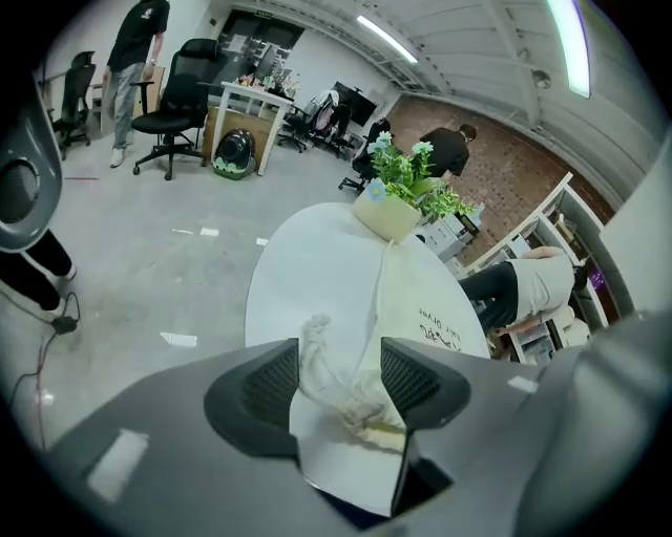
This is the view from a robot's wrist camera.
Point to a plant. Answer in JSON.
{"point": [404, 174]}
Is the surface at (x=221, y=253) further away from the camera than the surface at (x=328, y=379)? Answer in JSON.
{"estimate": true}
